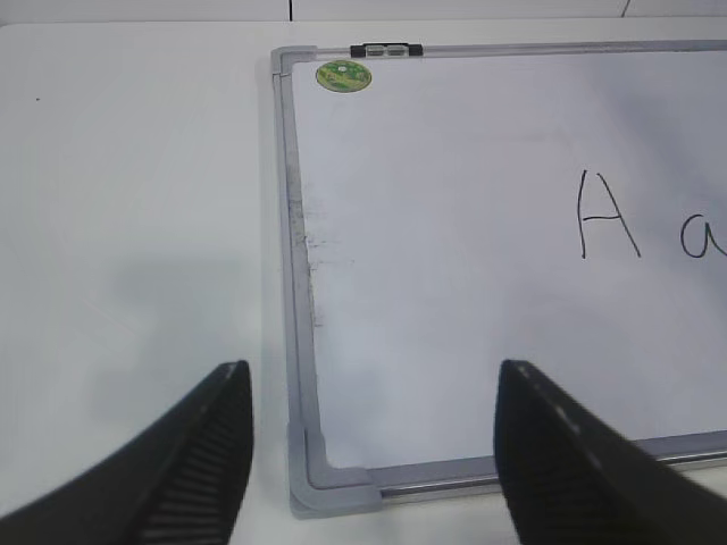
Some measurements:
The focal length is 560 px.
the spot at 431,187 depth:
44 cm
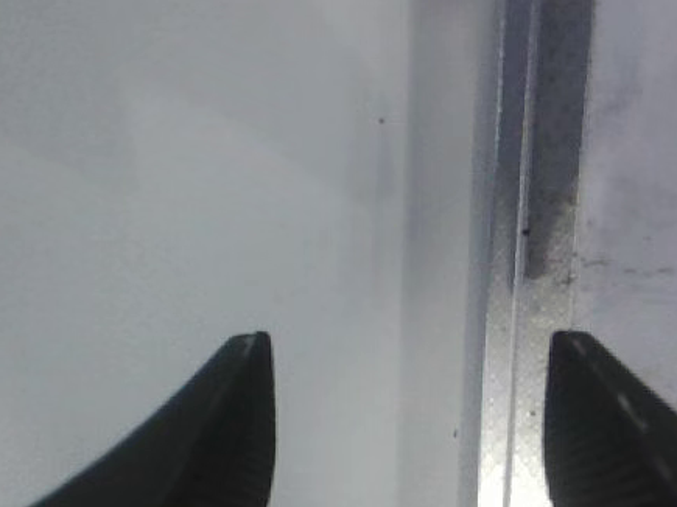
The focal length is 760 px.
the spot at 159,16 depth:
15 cm
